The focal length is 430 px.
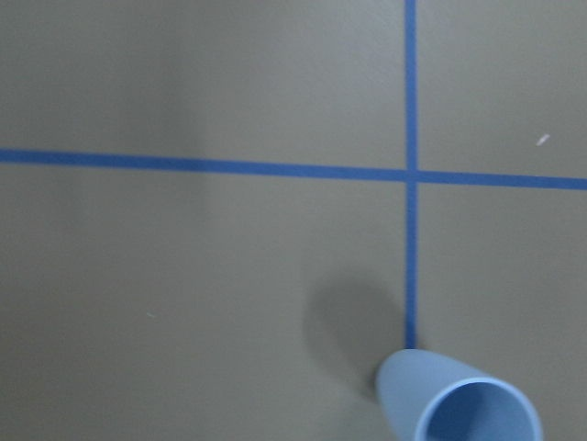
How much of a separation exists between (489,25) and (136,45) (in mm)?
304

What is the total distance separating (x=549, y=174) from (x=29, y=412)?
1.582 feet

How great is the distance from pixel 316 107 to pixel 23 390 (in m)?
0.334

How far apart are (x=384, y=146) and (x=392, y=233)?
0.245ft

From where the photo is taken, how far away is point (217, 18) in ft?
1.177

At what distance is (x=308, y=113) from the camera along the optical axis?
0.363m

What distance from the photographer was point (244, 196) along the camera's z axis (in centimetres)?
35.8

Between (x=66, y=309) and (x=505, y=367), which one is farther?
(x=505, y=367)

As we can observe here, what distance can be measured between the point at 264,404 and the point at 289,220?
15.5 cm

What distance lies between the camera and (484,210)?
0.370 meters

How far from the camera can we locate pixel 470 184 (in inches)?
14.55

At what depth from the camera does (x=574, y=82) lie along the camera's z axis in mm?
379

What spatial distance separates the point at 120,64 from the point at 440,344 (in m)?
0.356

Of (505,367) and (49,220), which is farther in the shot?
(505,367)

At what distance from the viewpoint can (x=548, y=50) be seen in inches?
14.89

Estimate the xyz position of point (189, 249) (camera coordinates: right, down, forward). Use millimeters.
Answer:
(-87, 22, 353)

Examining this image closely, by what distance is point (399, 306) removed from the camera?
0.362m

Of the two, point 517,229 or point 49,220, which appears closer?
point 49,220

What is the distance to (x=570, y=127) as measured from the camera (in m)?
0.378

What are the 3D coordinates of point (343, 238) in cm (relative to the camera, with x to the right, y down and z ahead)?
(4.2, 1.3, 36.3)

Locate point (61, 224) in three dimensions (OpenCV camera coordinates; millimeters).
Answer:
(-188, 1, 346)
